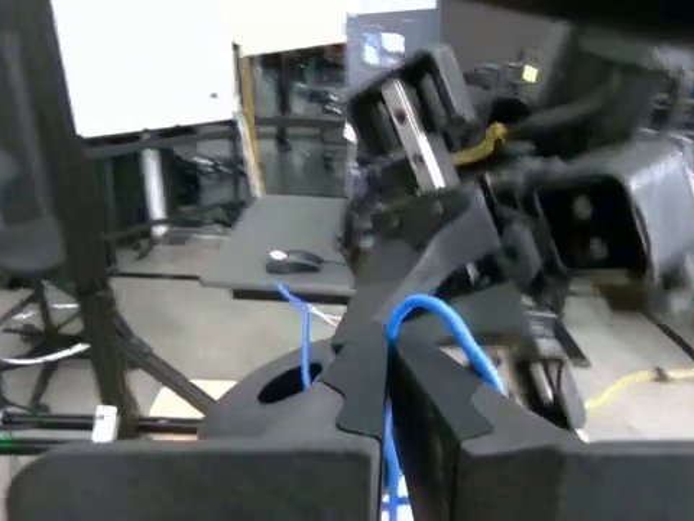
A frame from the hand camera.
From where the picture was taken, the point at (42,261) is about 170.4cm away.
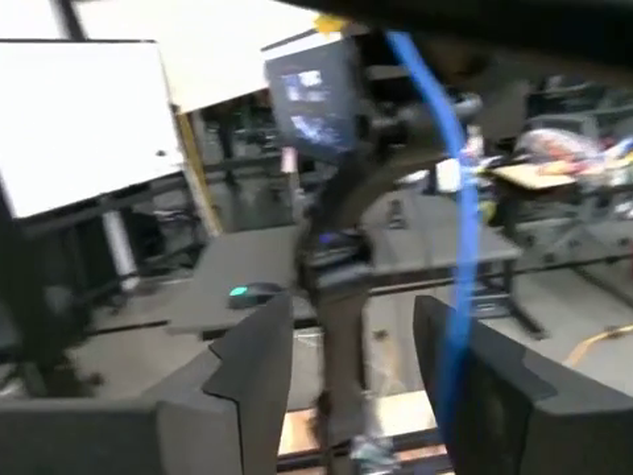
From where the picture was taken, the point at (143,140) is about 287.9cm away.
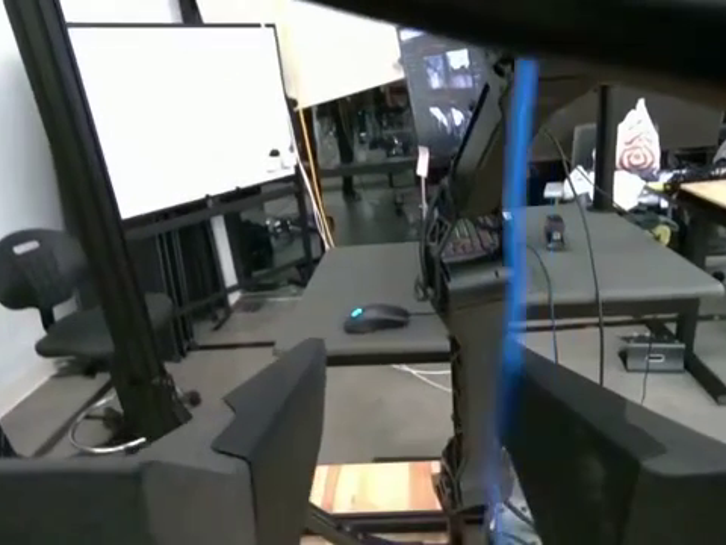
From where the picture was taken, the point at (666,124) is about 286.0cm away.
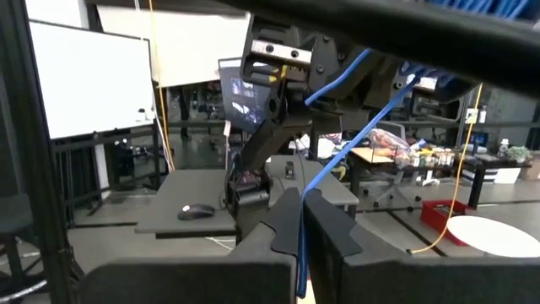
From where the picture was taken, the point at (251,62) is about 22.8cm away.
